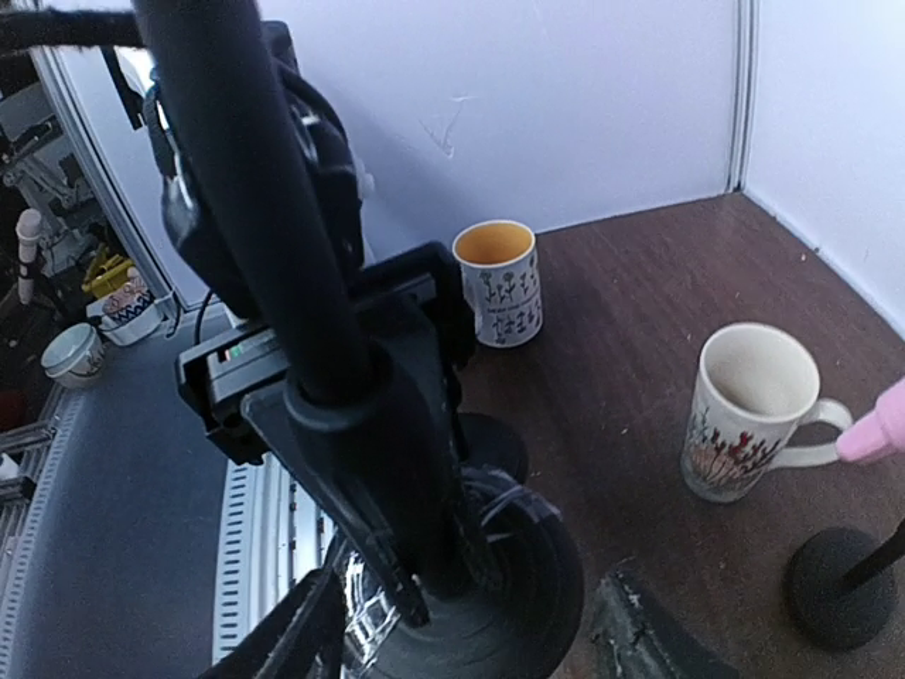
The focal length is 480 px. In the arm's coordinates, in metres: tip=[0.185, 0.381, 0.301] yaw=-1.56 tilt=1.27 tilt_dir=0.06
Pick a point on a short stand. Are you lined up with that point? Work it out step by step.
Short stand: at (840, 583)
Going straight down, the gripper lands at: (501, 654)
Offset right in the picture: about 0.260 m
Offset up in the picture: about 0.035 m
Picture right, in the arm's axes = (cos(yaw), sin(yaw)) = (cos(-1.56), sin(-1.56)) = (0.011, -1.000)
Picture up, in the arm's axes = (-sin(yaw), cos(yaw)) = (1.000, 0.011)
Move = offset right * picture right + offset up * picture up = 0.260 * (0.011, -1.000) + 0.035 * (1.000, 0.011) = (0.038, -0.260) m
Goal = tip + move = (0.185, 0.381) + (0.038, -0.260) = (0.223, 0.121) m
Length of the move = sqrt(0.038^2 + (-0.260)^2) = 0.263 m
Lined up (within 0.02 m)? 0.263 >= 0.02, so no
